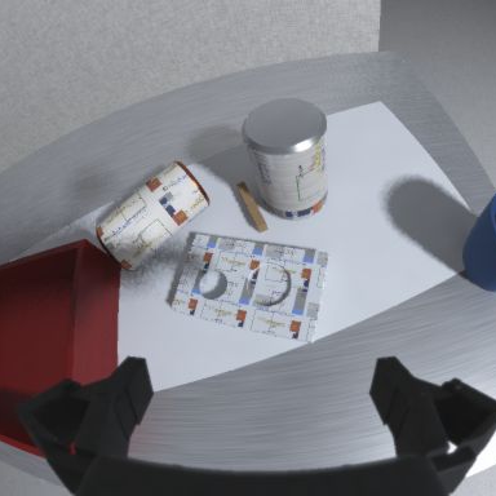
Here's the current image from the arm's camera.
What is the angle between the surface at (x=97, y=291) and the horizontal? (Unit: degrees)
90 deg.
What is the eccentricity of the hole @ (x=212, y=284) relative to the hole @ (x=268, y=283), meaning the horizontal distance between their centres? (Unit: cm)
5.6 cm.
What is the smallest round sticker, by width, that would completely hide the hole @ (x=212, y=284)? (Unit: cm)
3.1 cm.
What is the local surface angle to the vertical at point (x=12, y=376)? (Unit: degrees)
90 deg.
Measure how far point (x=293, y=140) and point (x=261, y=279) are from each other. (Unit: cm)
13.4 cm.
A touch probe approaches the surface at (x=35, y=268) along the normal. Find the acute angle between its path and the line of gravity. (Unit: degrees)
90 deg.
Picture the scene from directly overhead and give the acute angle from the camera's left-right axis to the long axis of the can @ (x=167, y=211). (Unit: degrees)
39 deg.
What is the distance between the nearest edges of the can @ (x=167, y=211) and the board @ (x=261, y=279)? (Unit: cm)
1.6 cm.
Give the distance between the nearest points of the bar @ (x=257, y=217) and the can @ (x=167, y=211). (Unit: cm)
3.5 cm.
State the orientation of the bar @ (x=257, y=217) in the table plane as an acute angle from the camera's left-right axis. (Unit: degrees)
68 deg.
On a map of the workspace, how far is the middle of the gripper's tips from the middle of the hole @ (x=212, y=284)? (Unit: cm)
11.9 cm.
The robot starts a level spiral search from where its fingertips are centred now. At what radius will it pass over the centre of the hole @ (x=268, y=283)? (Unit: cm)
9.1 cm.
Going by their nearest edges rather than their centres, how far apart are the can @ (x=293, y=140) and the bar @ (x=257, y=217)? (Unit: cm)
0.9 cm.
